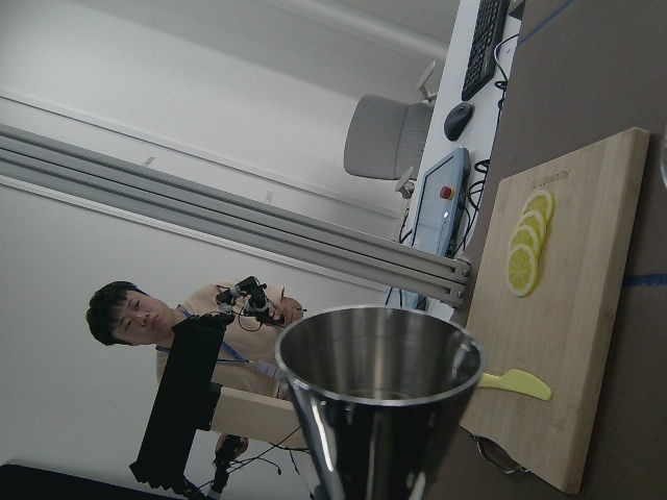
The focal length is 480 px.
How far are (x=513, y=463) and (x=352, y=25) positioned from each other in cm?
239.8

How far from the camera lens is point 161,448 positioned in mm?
1201

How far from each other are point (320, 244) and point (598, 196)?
345 mm

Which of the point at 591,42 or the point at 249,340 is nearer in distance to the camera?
the point at 591,42

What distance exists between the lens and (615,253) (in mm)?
425

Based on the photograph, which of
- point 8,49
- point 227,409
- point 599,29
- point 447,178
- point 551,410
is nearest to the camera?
point 551,410

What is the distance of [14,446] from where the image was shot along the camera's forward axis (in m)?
2.280

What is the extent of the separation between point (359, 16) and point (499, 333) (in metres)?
2.282

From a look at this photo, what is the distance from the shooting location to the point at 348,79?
2797mm

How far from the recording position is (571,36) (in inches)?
24.48

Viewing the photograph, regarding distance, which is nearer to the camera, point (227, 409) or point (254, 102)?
point (227, 409)

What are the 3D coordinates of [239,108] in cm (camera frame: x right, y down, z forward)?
(-51.9, -78.9, 265.8)

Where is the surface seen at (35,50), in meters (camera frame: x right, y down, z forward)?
(-1.538, -1.045, 2.487)

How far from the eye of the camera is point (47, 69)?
2.486m

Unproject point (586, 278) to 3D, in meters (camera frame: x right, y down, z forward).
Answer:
(0.233, 0.024, 0.447)

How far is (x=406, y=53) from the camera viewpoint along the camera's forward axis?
101.10 inches

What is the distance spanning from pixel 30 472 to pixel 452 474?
239.9 cm

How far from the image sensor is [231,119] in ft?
8.670

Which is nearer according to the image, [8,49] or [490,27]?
[490,27]

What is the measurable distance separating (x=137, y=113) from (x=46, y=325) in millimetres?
1167

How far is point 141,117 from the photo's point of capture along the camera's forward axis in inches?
100.31

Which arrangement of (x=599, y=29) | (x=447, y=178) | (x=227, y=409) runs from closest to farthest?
(x=599, y=29) → (x=447, y=178) → (x=227, y=409)

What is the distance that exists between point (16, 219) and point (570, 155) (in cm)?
261.3
